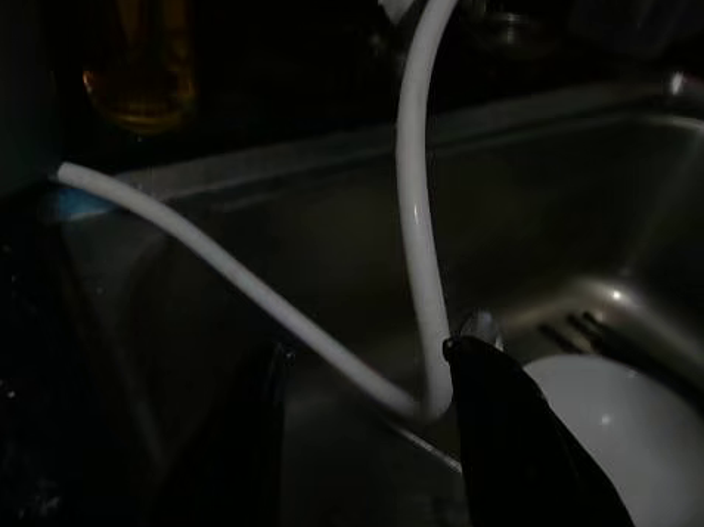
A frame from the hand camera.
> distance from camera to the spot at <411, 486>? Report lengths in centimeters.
42.4 centimeters
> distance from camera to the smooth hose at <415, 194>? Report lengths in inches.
8.7 inches
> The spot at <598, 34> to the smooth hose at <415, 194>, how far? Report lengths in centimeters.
41.9 centimeters
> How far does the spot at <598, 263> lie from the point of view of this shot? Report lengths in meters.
0.577 meters
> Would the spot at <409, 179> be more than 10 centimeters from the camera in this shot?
Yep
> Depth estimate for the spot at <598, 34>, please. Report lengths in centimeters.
54.8 centimeters
